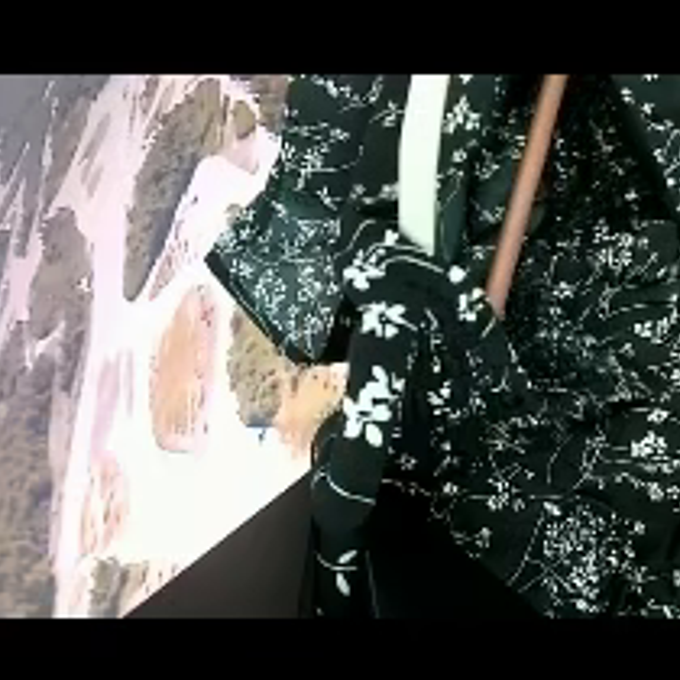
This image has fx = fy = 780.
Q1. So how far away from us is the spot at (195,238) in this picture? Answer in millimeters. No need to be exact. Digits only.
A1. 430

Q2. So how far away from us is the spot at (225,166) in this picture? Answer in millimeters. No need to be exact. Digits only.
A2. 433

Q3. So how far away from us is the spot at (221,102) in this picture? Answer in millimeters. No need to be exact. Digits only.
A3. 447

